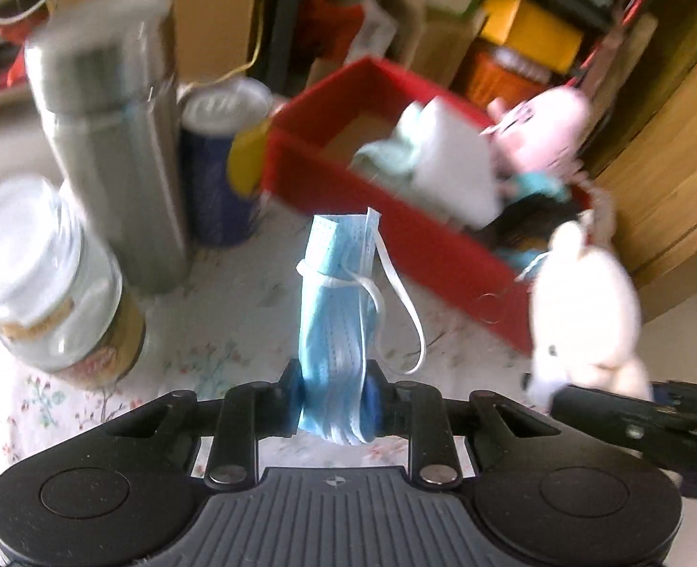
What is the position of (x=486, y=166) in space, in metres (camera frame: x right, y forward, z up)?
(0.100, 0.234, 0.084)

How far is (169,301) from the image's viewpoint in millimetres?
222

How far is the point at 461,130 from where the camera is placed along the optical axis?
0.240 metres

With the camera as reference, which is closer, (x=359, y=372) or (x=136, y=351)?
(x=359, y=372)

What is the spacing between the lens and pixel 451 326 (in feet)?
0.894

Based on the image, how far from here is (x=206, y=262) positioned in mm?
243

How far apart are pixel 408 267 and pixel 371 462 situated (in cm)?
14.7

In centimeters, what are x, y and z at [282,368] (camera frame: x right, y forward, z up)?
(-4.3, 22.6, -5.5)

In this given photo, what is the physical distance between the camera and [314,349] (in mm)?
114

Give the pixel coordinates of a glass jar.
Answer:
[46,280]

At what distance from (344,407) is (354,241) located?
56 millimetres

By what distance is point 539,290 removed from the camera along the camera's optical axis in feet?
0.450

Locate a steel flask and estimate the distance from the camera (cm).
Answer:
[113, 136], 10.6 cm

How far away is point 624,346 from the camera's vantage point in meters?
0.101

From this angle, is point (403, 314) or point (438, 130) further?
point (403, 314)

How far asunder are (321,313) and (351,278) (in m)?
0.015

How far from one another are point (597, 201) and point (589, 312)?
61.3cm

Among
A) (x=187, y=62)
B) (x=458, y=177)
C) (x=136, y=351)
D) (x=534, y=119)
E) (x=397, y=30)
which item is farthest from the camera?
(x=397, y=30)

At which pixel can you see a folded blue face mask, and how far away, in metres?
[336, 317], 0.113 metres

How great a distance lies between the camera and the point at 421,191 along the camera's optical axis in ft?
0.715

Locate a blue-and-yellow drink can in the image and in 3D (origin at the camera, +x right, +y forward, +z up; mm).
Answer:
[219, 165], at (-69, 177, 64)
